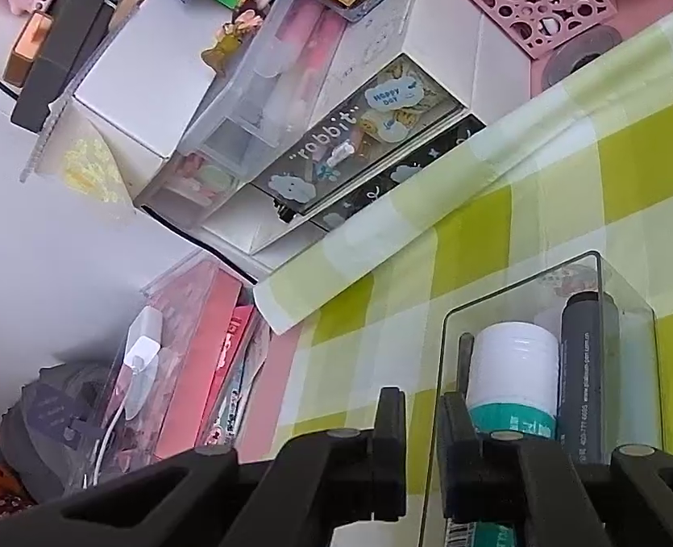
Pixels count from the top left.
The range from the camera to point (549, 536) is 6.5 centimetres.
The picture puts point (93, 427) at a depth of 67.4 centimetres.
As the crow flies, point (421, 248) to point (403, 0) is 14.8 centimetres.
